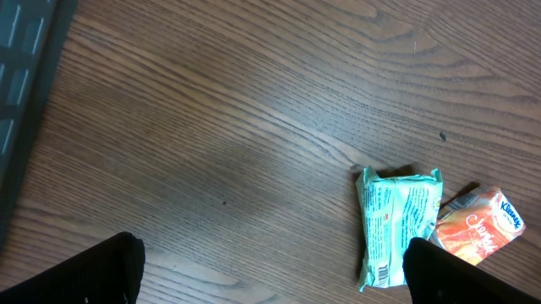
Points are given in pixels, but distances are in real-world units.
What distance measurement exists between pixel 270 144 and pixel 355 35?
126mm

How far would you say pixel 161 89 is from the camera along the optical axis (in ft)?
0.782

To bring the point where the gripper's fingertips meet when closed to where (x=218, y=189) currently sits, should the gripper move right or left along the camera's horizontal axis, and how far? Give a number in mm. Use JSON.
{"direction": "left", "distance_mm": 48}

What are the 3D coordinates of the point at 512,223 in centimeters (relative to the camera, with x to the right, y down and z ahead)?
(21.9, 6.4, 24.7)

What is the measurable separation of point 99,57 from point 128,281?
0.212 m

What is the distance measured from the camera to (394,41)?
9.92 inches

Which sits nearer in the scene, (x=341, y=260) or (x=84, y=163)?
(x=84, y=163)

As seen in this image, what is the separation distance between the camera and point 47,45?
0.220 metres

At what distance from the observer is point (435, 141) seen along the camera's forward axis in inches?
10.51

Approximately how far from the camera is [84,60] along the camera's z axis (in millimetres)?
230

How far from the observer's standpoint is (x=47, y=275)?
6.4 centimetres

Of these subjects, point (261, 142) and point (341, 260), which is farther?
point (341, 260)

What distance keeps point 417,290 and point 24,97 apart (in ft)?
0.962

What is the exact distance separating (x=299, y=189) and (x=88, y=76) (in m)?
0.210

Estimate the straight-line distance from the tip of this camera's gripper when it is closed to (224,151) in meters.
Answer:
0.164

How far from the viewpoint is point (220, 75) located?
24.1 cm

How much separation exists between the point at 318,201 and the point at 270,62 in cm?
13.6

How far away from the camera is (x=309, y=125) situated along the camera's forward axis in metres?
0.254

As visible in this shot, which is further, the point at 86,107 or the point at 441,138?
the point at 441,138

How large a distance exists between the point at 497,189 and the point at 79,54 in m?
0.393

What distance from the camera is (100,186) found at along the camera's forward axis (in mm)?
244

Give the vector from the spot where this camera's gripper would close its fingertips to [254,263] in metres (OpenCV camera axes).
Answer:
(-0.015, 0.074, 0.170)

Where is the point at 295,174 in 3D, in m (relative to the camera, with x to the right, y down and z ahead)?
(0.022, 0.020, 0.258)

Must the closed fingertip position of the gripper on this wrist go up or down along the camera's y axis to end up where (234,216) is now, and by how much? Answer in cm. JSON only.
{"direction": "down", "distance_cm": 2.6}

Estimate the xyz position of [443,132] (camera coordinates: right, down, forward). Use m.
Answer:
(0.168, -0.021, 0.267)
